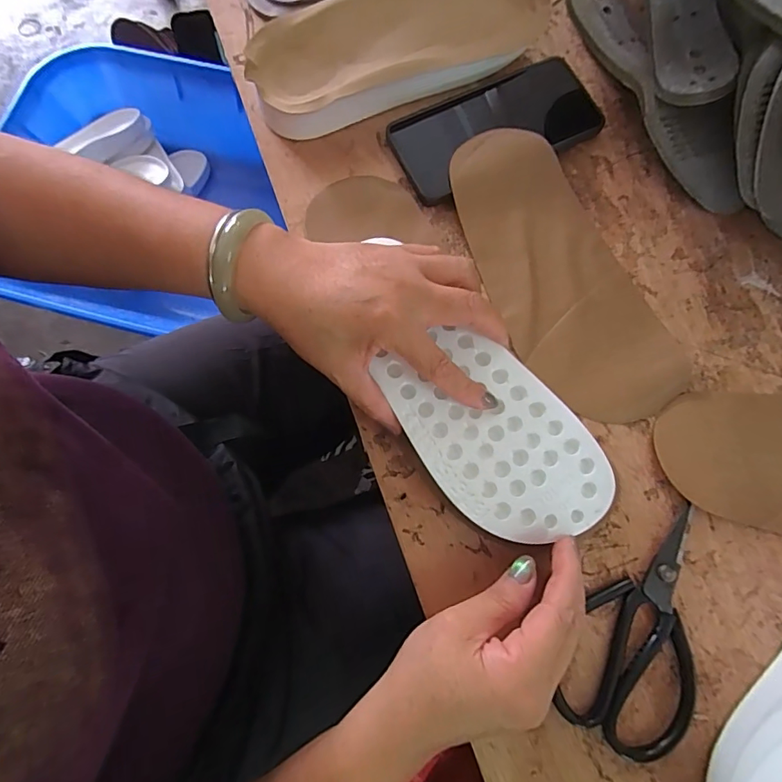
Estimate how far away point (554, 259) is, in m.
0.35
